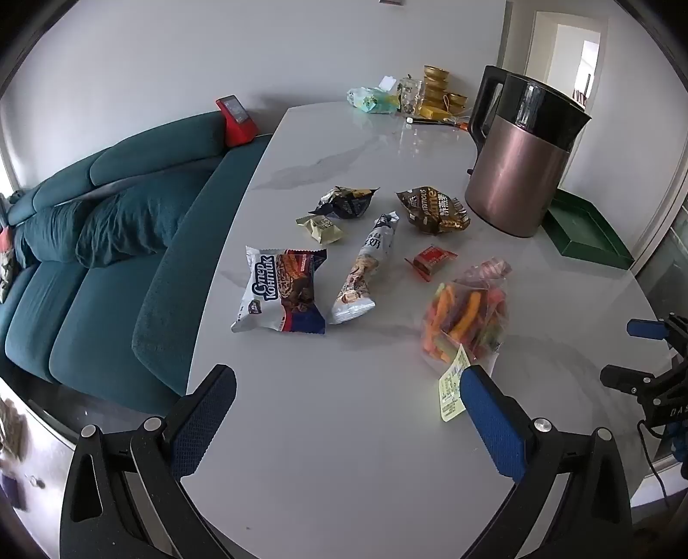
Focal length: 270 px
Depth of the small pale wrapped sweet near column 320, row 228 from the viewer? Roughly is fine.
Depth: 11 in.
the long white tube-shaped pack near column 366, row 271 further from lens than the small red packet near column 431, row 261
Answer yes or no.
No.
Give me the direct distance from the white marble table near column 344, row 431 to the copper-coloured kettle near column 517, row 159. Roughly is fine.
Best guess: 15 in.
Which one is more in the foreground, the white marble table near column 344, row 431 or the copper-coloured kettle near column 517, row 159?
Should be the white marble table.
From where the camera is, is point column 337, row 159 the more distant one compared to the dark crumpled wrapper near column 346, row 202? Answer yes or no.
Yes.
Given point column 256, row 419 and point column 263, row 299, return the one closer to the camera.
That would be point column 256, row 419.
